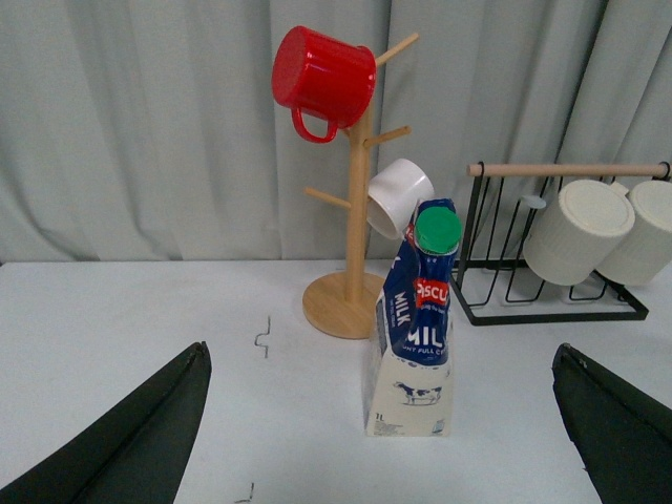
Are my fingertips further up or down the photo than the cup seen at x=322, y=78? down
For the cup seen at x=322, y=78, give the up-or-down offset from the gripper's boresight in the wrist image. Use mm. up 27 millimeters
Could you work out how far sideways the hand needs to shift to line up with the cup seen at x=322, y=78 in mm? left 19 millimeters
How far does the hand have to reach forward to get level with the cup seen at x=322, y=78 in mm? 284 millimeters
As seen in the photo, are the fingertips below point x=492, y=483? no
